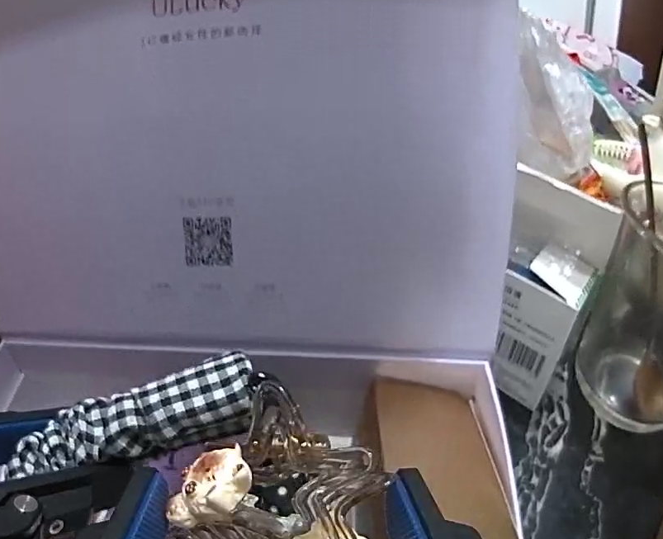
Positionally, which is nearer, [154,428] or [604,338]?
[154,428]

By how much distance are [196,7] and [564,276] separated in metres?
0.187

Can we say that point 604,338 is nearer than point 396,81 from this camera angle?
No

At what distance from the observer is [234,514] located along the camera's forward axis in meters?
0.098

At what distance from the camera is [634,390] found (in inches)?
9.18

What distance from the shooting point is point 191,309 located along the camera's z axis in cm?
19.2

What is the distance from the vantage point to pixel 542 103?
0.268m

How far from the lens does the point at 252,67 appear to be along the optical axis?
0.541ft

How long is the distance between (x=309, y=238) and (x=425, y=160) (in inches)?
1.96

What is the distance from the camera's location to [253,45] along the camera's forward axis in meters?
0.163

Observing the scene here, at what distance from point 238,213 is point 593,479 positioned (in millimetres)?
203

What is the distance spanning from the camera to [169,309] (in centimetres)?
19.2

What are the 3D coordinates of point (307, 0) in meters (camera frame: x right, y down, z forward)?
(-0.006, -0.093, 0.158)

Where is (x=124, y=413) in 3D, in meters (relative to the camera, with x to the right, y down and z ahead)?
(-0.062, 0.043, 0.139)

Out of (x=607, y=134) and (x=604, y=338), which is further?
(x=607, y=134)

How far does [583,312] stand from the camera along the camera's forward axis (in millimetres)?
217

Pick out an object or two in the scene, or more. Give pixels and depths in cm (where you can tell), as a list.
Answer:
- tan carton [420, 441]: 16.7 cm
- open lilac box [488, 410]: 18.0 cm
- black-and-white checked fabric hair clip [156, 408]: 14.0 cm
- beige ornament [263, 507]: 10.0 cm
- glass jar [660, 325]

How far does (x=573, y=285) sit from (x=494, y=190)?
7.2cm
